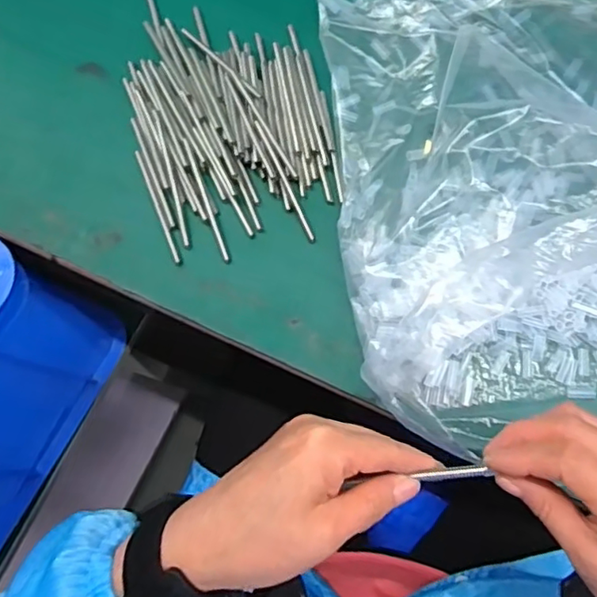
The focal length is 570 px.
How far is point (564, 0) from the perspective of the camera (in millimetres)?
467

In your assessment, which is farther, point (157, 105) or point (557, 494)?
point (157, 105)

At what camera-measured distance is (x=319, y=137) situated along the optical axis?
469 millimetres

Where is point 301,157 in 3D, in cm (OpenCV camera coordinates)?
(0.6, -11.7, 46.8)

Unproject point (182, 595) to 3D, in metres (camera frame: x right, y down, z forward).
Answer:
(-0.049, 0.135, 0.277)

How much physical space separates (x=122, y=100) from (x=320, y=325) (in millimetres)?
259

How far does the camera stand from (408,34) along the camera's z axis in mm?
476

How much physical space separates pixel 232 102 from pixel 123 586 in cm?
35.6

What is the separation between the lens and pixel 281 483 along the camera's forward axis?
273 millimetres

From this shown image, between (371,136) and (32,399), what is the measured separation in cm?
43.2

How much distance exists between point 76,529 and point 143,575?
0.049 meters

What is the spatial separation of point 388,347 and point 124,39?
359 mm

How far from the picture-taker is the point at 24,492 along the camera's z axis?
2.256 ft

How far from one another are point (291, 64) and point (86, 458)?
83.8cm

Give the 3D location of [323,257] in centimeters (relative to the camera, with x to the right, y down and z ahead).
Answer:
(2.3, -3.3, 45.3)

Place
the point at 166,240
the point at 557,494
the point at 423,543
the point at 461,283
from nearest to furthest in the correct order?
the point at 557,494
the point at 461,283
the point at 166,240
the point at 423,543

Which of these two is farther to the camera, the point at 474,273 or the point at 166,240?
the point at 166,240

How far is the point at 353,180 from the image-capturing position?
45.4cm

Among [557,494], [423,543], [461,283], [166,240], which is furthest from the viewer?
[423,543]

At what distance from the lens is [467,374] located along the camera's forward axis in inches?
16.01

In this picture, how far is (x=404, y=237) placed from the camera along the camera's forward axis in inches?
17.08

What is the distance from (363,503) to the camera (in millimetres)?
288

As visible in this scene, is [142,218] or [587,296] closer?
[587,296]
